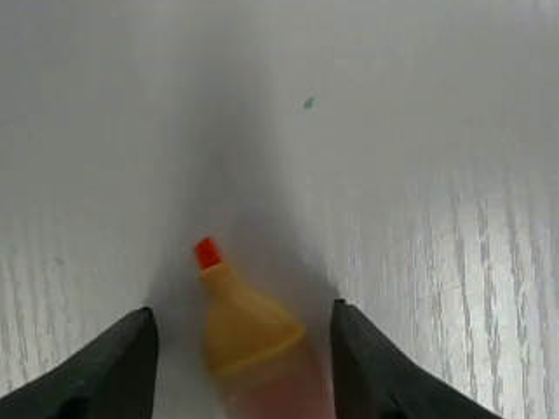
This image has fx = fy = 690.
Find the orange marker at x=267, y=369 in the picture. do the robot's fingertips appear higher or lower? Higher.
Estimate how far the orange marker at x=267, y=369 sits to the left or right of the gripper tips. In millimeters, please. 5 mm right.
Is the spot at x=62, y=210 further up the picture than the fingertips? Yes.
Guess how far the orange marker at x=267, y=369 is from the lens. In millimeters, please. 144 mm.
